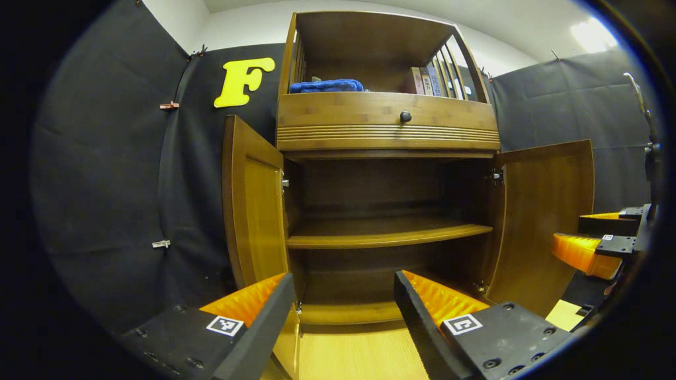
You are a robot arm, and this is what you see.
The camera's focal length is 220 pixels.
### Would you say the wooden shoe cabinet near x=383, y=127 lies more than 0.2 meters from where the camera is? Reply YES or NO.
YES

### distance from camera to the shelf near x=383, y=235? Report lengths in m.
0.497 meters

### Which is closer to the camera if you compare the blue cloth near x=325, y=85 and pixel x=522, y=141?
the blue cloth near x=325, y=85

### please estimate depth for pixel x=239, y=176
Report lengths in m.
0.187 meters

